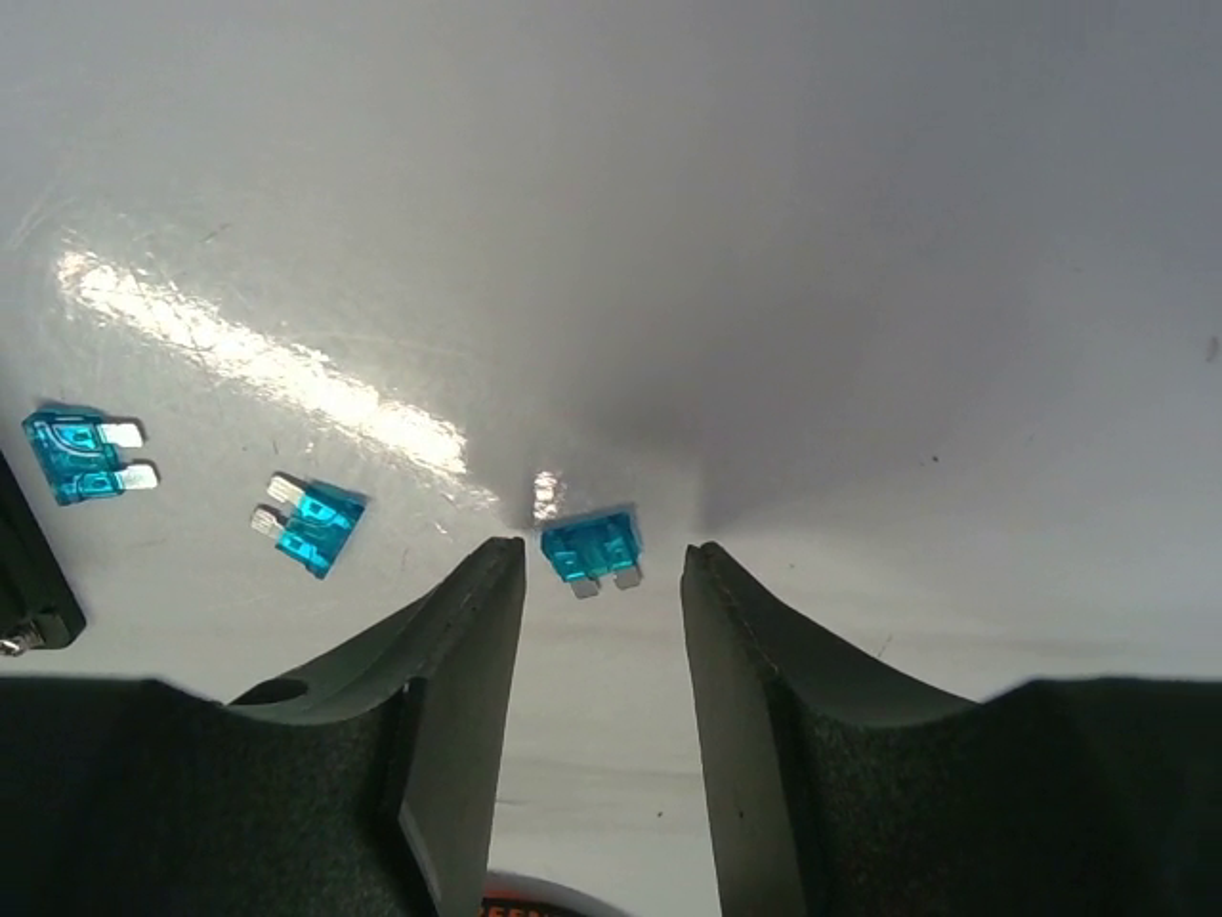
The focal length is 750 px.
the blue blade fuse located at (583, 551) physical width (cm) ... 1.8
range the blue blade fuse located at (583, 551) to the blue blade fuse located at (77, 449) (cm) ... 9.8
